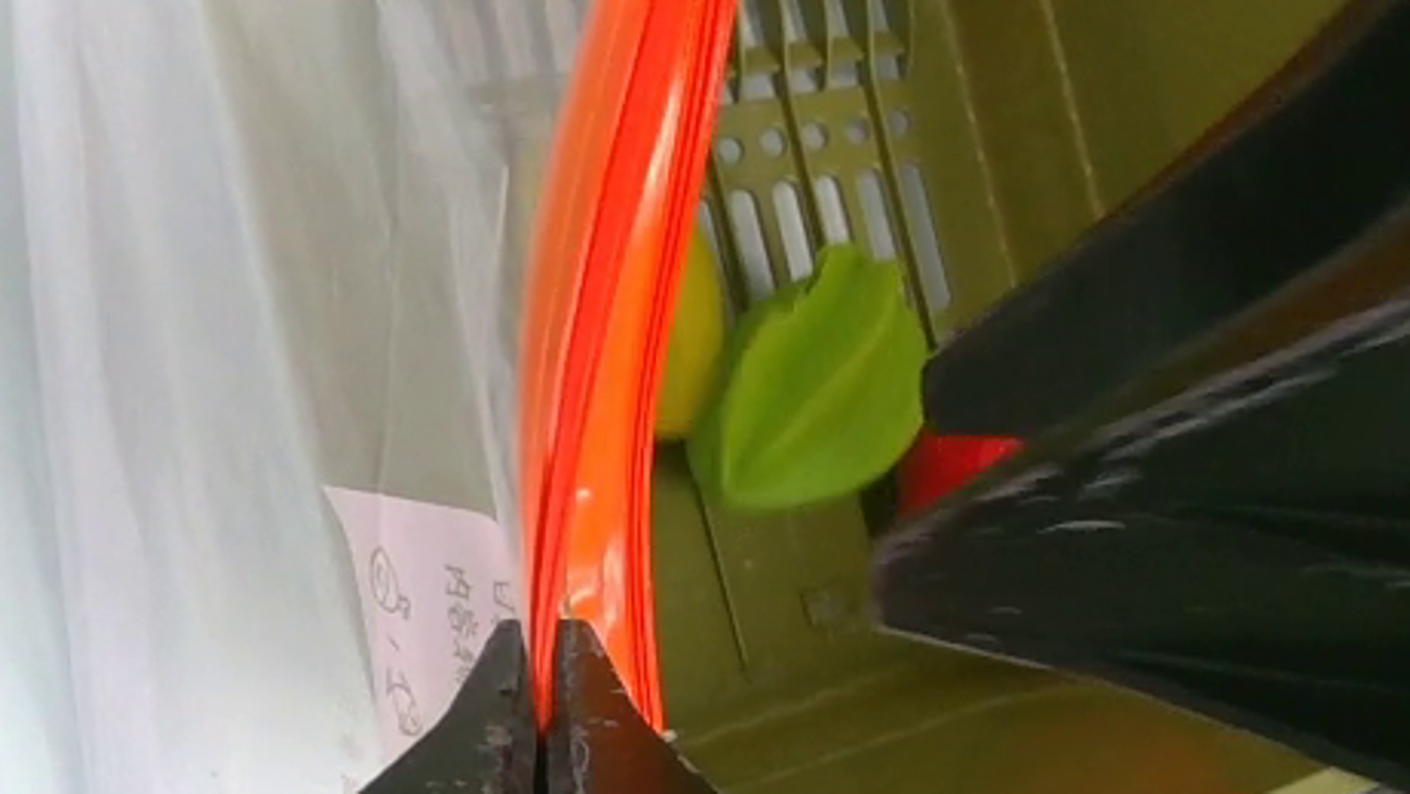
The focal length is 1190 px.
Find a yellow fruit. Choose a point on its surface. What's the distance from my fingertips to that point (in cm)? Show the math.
Where the fingertips would meet: at (538, 633), depth: about 14.9 cm
Yellow fruit: at (691, 357), depth: about 37.2 cm
Ahead = object depth - fingertip depth = 37.2 - 14.9 = 22.3 cm
Right of the fingertips: about 4.5 cm
Down from the fingertips: about -6.0 cm
Distance = sqrt(ahead^2 + right^2 + down^2) = sqrt(22.3^2 + 4.5^2 + (-6.0)^2) = 23.5 cm
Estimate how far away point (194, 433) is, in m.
0.363
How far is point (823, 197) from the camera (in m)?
0.398
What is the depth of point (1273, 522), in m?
0.124
